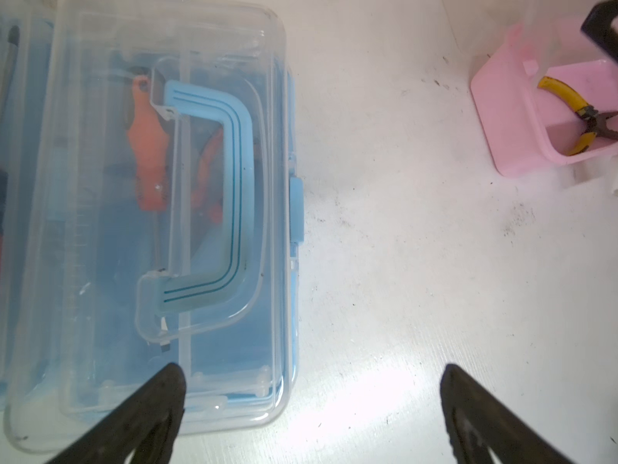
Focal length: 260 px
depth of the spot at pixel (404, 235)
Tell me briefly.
The spot at pixel (404, 235) is at a depth of 30.2 cm.
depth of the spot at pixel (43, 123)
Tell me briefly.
The spot at pixel (43, 123) is at a depth of 14.4 cm.
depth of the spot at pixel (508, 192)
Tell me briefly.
The spot at pixel (508, 192) is at a depth of 32.8 cm.
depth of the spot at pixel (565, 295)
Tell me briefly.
The spot at pixel (565, 295) is at a depth of 32.0 cm.
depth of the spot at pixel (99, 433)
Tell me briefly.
The spot at pixel (99, 433) is at a depth of 6.5 cm.
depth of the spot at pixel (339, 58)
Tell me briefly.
The spot at pixel (339, 58) is at a depth of 32.1 cm.
